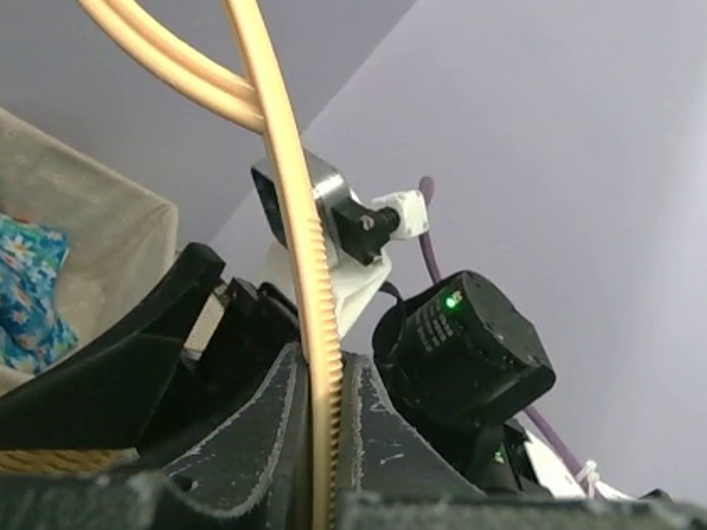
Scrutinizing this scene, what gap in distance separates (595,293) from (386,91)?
0.43 m

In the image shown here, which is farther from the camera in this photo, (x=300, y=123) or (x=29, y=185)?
(x=300, y=123)

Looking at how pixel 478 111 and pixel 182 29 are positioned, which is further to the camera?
pixel 478 111

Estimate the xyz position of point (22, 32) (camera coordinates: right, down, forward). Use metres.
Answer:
(-0.341, -0.240, 0.687)

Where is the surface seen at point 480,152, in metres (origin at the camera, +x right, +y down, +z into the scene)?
(0.181, -0.160, 0.938)

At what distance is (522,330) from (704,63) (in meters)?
0.67

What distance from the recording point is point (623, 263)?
85.0 centimetres

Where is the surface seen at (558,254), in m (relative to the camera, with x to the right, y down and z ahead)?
(0.277, -0.013, 0.889)

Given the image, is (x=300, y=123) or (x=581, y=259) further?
(x=300, y=123)

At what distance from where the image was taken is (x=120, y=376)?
0.27 metres

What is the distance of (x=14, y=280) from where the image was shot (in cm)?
71.3

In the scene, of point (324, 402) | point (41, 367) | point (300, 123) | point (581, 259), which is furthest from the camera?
point (300, 123)

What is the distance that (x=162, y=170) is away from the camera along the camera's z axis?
984 mm

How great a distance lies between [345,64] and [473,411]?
804 millimetres

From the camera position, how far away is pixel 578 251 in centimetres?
87.6

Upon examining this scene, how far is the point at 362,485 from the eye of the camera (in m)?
0.07

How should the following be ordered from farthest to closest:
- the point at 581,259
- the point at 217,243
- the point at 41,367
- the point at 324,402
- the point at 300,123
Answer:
1. the point at 217,243
2. the point at 300,123
3. the point at 581,259
4. the point at 41,367
5. the point at 324,402

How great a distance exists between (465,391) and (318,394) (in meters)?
0.19

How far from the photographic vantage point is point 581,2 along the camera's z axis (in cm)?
87.2

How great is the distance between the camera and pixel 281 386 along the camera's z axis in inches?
4.60

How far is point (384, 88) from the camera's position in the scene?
1011 millimetres

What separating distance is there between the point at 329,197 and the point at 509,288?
71.1 cm

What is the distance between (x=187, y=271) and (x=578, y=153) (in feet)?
2.34
